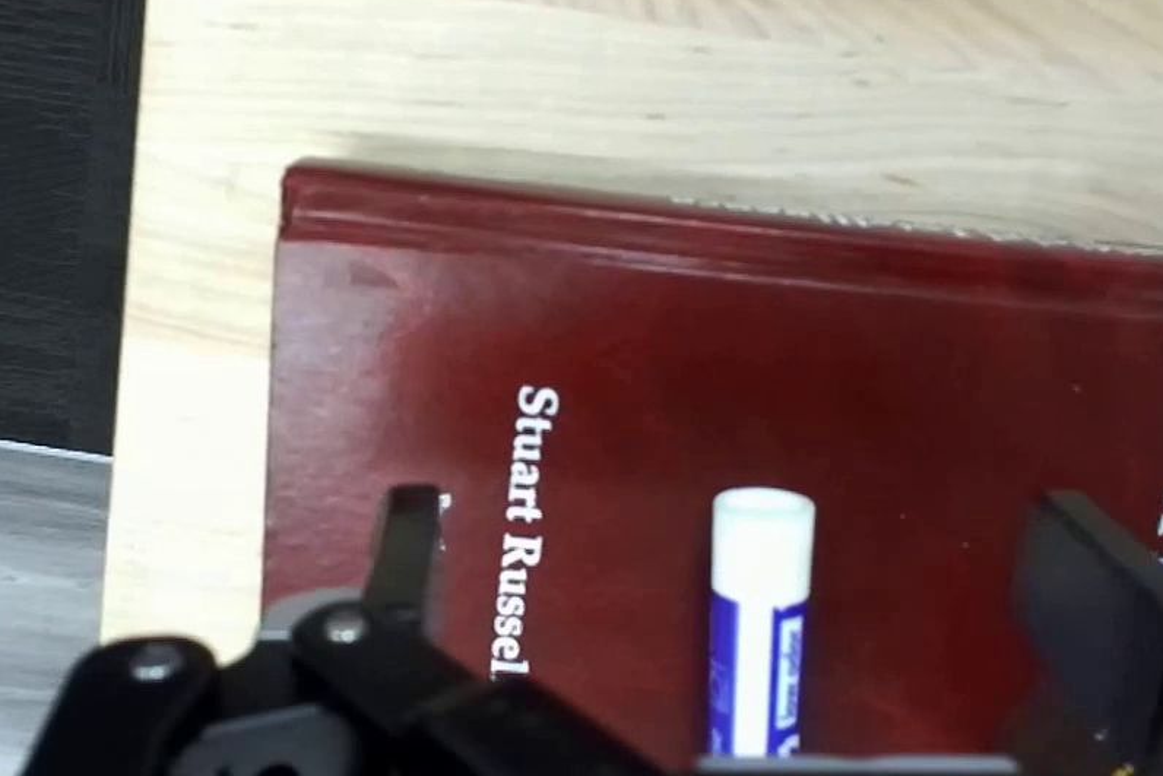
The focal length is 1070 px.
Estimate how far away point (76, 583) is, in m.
1.192
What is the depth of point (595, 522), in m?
0.215
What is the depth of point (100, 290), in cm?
112.5
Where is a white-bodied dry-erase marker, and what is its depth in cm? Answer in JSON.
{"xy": [763, 518], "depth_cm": 20.0}
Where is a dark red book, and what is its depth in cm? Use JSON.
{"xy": [893, 371], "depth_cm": 20.7}
